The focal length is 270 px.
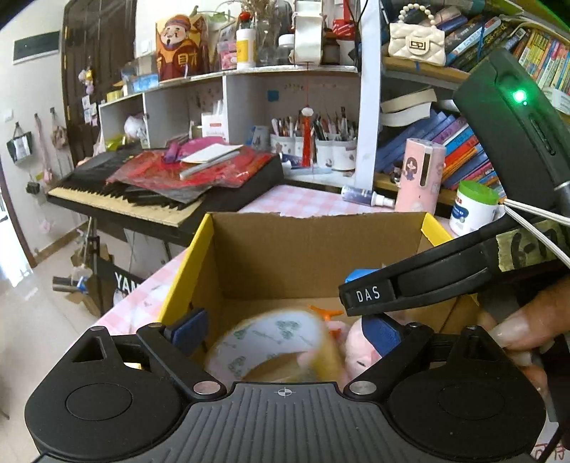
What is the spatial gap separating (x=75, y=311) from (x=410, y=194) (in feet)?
5.675

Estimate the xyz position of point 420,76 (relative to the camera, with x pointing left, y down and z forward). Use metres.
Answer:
(-0.319, -0.405, 0.482)

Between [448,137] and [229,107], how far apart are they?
59.4 centimetres

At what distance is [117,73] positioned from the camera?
105.0 centimetres

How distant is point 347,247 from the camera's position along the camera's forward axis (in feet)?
0.910

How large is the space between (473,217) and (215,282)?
0.455 m

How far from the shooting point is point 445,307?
21.6 centimetres

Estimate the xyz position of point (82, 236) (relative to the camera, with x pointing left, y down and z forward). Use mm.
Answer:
(1840, -87, 1878)

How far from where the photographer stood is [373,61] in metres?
0.420

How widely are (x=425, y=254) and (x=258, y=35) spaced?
78.0 cm

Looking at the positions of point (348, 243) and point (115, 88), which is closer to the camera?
point (348, 243)

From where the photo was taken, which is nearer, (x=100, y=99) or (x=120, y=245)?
(x=100, y=99)

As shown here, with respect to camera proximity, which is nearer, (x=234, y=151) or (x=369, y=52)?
(x=369, y=52)

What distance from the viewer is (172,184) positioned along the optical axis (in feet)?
1.660

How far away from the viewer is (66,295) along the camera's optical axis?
102.6cm

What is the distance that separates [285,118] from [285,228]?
27.93 inches

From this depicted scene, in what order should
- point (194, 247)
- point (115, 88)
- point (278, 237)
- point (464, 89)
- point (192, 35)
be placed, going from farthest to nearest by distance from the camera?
point (115, 88)
point (192, 35)
point (278, 237)
point (194, 247)
point (464, 89)

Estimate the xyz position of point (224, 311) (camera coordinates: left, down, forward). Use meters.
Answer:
(0.072, 0.076, 0.295)

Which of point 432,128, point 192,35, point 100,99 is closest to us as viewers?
point 432,128

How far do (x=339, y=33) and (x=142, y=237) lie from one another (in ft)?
3.786

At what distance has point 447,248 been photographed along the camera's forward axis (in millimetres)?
82

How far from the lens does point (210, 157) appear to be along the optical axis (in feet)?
1.998

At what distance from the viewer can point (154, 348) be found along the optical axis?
0.075 m
